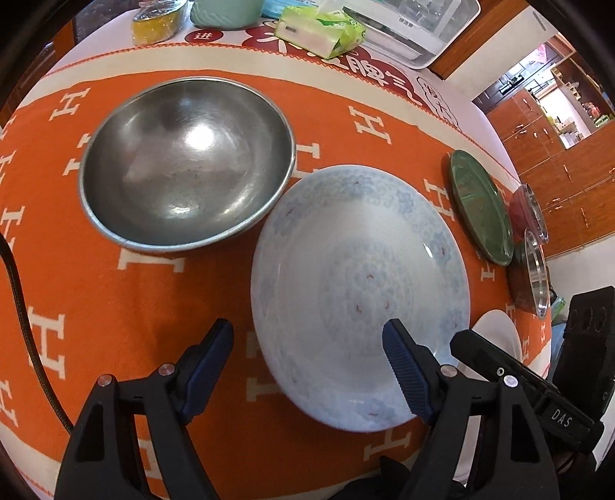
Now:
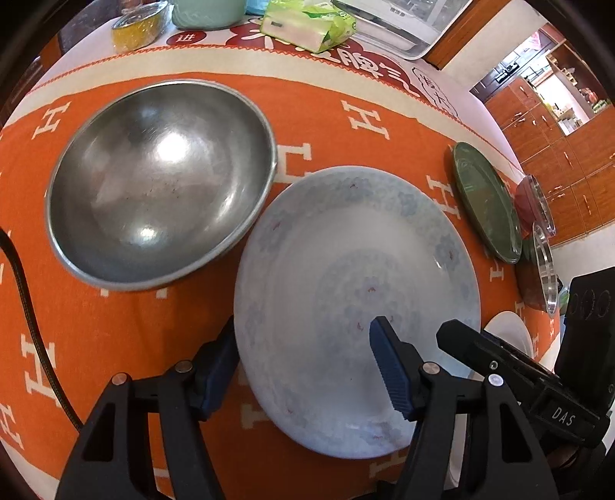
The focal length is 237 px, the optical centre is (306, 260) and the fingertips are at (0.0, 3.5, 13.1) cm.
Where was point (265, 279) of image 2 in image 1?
[278, 258]
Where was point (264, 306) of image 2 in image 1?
[276, 282]
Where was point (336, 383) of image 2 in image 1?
[337, 359]
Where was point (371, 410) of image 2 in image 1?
[368, 388]
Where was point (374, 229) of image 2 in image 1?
[374, 223]
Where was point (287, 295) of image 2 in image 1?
[296, 273]
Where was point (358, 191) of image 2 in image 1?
[361, 188]
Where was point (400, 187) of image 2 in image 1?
[399, 186]
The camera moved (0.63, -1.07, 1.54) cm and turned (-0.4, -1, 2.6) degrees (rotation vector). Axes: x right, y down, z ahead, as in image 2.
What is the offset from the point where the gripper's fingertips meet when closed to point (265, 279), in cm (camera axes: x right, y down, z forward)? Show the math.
Match in image 1: (278, 258)
Lens distortion: small
Corrected for the turn = (278, 258) rotated by (0.4, 1, -2.6) degrees = (282, 258)
Disparity in y = 258 − 279 = -21 px
Pixels from centre = 258 − 260 = -2 px
Depth = (focal length × move down − pixels from centre × move ahead) / disparity = (237 × (-1.07) − (-2) × 1.54) / (-21) = (-253.59 − (-3.08)) / (-21) = -250.51 / (-21) = 11.9 cm
Right of the camera = (x − centre x) × depth / focal length = (265 − 306) × 11.9 / 237 = -2.1 cm
Down from the camera = (y − centre y) × depth / focal length = (279 − 260) × 11.9 / 237 = 1.0 cm
From the fingertips = (right, down, depth) − fingertips = (-2.1, 1.0, 11.9) − (0.0, 3.5, 13.1) = (-2.1, -2.5, -1.2) cm
Between the fingers? no
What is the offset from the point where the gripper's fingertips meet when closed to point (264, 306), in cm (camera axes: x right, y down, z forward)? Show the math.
Match in image 1: (276, 282)
Lens distortion: too large to triangulate
Depth ≈ 11.4 cm
Right of the camera = (x − centre x) × depth / focal length = (264 − 306) × 11.4 / 237 = -2.0 cm
Down from the camera = (y − centre y) × depth / focal length = (306 − 260) × 11.4 / 237 = 2.2 cm
From the fingertips = (right, down, depth) − fingertips = (-2.0, 2.2, 11.4) − (0.0, 3.5, 13.1) = (-2.0, -1.3, -1.7) cm
Between the fingers? maybe
